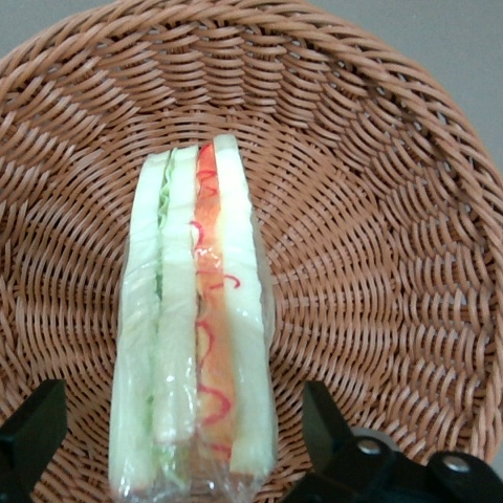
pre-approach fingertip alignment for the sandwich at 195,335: right 0.5 centimeters, up 3.4 centimeters
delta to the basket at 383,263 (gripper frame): right 10.3 centimeters, up 3.9 centimeters, forward 6.4 centimeters
